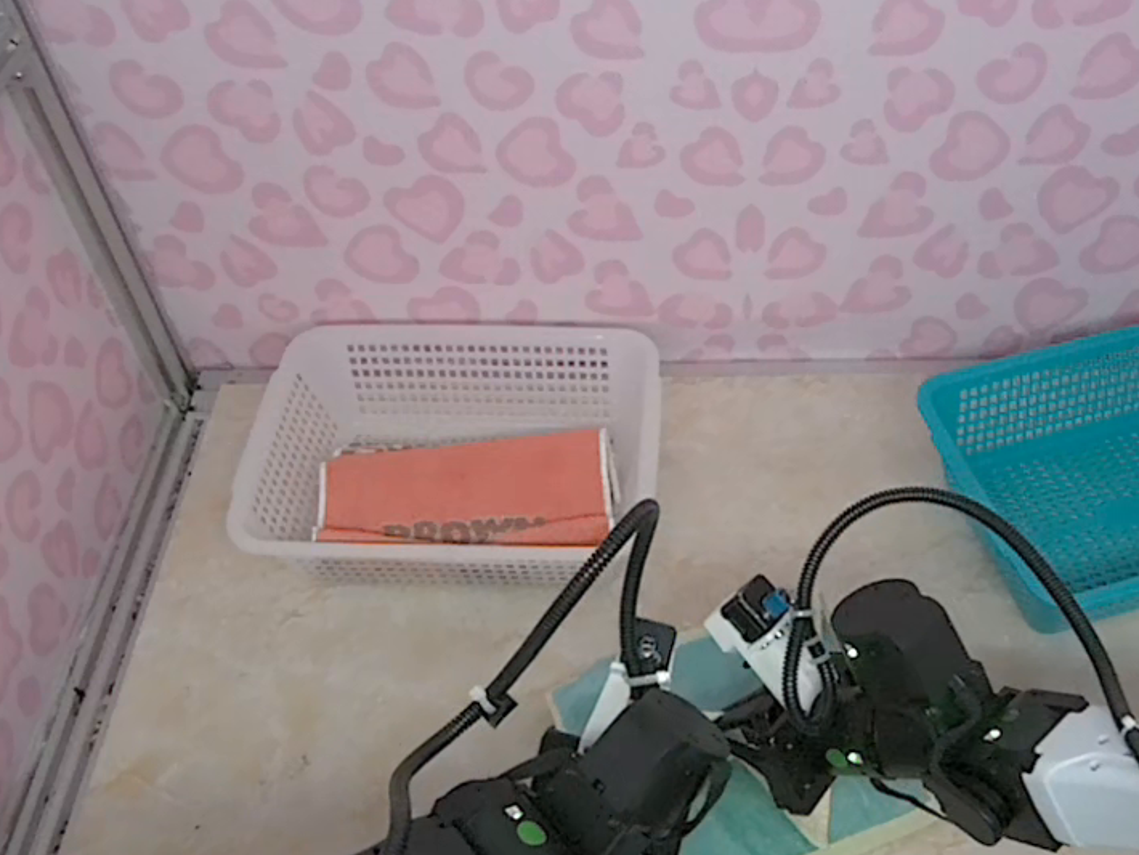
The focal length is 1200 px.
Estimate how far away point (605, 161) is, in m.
1.082
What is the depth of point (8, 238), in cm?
98.8
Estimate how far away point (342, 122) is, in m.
1.050
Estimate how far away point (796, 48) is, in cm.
100.1
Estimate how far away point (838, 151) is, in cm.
107.8
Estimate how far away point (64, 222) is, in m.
1.075
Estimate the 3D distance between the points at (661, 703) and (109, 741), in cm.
57.6
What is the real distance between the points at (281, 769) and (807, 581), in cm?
47.6
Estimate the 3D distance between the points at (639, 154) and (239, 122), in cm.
34.9
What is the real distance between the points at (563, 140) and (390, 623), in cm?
45.2
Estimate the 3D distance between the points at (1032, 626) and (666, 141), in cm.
53.5
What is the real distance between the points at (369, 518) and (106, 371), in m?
0.325
